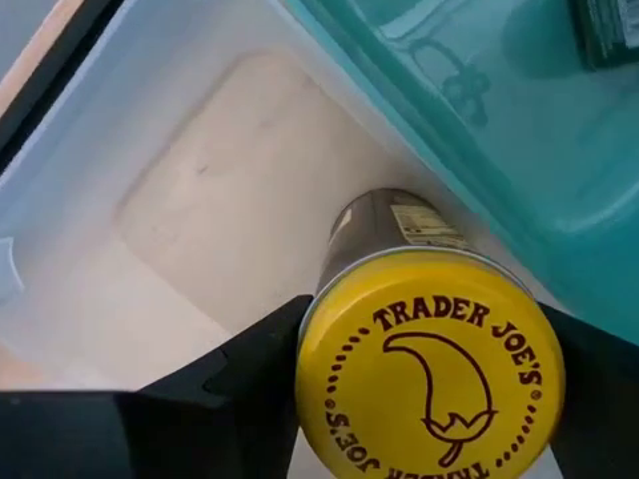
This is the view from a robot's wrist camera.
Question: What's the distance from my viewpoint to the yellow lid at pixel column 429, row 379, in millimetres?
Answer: approximately 72 mm

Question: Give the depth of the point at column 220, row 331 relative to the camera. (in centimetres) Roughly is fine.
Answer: approximately 21 cm

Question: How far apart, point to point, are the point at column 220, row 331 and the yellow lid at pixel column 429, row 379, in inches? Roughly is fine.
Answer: approximately 6 in

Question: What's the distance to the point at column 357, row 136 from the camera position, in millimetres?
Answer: approximately 176 mm

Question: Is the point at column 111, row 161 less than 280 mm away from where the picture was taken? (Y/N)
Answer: Y

